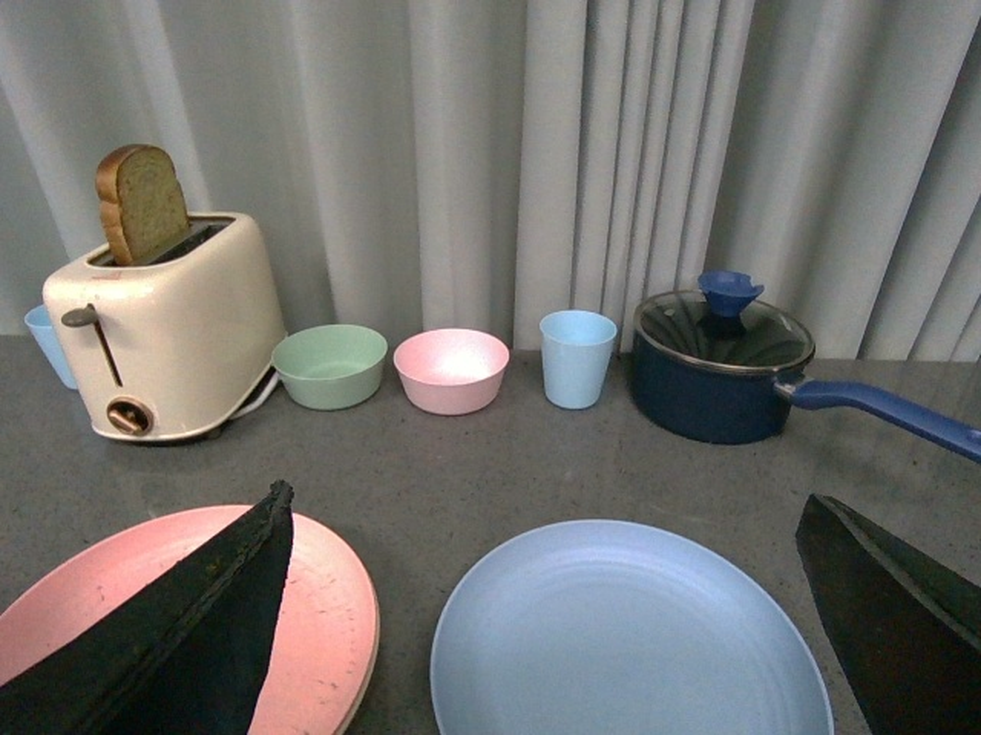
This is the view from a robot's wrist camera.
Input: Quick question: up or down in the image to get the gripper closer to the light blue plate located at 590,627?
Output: Down.
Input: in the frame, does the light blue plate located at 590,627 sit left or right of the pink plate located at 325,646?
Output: Right.
